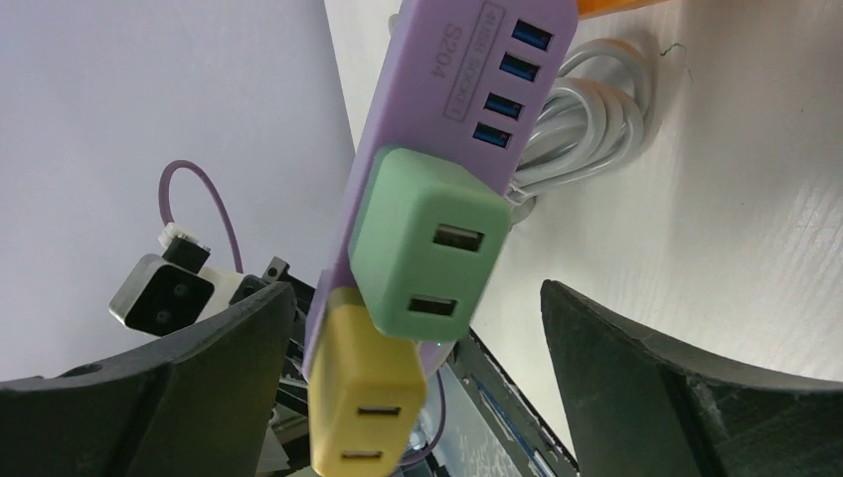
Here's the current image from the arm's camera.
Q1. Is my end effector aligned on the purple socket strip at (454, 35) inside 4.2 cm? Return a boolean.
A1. false

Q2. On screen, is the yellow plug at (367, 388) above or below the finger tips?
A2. The yellow plug at (367, 388) appears below the finger tips in the shot.

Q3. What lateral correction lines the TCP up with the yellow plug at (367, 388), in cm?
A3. The TCP must translate sideways to align with the yellow plug at (367, 388), by 1.2 cm to the left.

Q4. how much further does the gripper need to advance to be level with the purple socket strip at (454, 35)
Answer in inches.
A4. The forward distance from the fingertips along the gripper's pointing direction to the purple socket strip at (454, 35) is 1.1 in.

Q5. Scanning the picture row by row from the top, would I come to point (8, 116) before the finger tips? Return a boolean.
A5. True.

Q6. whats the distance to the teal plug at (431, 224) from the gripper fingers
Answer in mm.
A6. The teal plug at (431, 224) lies roughly 55 mm from the fingertips.

